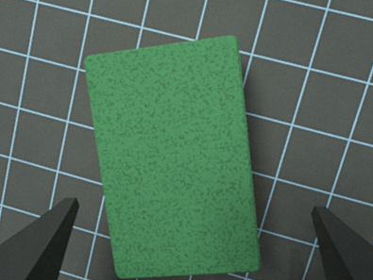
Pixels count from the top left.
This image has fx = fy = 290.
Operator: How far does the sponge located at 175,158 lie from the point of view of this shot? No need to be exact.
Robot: 5 in
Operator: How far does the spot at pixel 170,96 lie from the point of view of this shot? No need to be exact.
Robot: 4 in
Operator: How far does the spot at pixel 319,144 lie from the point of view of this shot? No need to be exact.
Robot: 5 in
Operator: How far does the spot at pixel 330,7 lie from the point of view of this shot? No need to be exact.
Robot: 5 in
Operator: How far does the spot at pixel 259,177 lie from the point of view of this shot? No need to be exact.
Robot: 6 in
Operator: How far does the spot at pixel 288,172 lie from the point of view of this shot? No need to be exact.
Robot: 6 in
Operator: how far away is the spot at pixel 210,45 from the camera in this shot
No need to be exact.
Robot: 4 in
